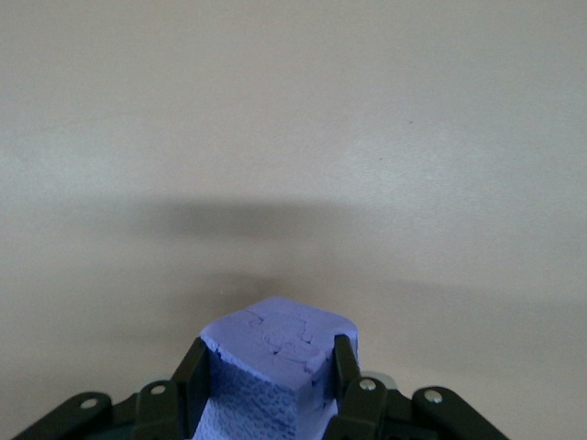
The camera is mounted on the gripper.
Which sits in front relative to the camera, pixel 561,49 or pixel 37,136? Answer in a sentence.
Answer: For pixel 561,49 versus pixel 37,136, closer to the camera is pixel 561,49.
Tell me the distance from the camera to pixel 220,200. Report lengths in mm. Answer in a sentence.
Answer: From the viewpoint of this photo, pixel 220,200 is 294 mm away.
how far away is pixel 33,184 from the camera in this shot
Report lengths in mm. Answer in a sentence.
Answer: Pixel 33,184 sits 309 mm from the camera.
What depth would a depth sensor at the camera report for pixel 326,302 (mm)? Answer in a sentence.
Answer: The scene depth at pixel 326,302 is 291 mm.
i need the depth for pixel 93,330
Report lengths in mm. Answer in a sentence.
Answer: The camera sees pixel 93,330 at a depth of 311 mm.
Give me the range from the camera to pixel 471,283. Report lengths in mm. Answer in a sentence.
Answer: The z-distance from the camera to pixel 471,283 is 280 mm.
